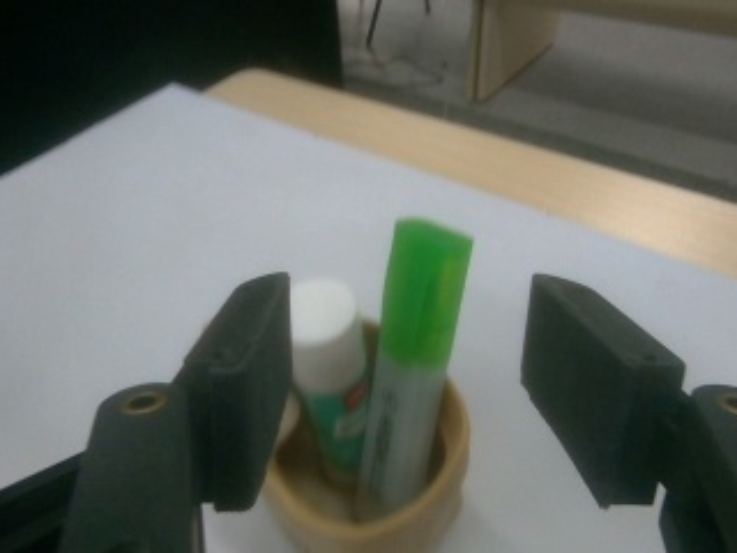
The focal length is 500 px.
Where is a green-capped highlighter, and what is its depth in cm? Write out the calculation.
Position in the image: (429, 247)
Opposite edges: (377, 366), (442, 379)
Size in the image = sqrt((442 - 377)^2 + (379 - 366)^2) = 66 px
Physical size ≈ 2.0 cm
Depth = focal length * physical size / size in the image = 500 * 2.0 / 66 = 15.2 cm
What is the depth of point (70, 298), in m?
0.312
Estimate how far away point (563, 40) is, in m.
2.135
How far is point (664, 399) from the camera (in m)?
0.066
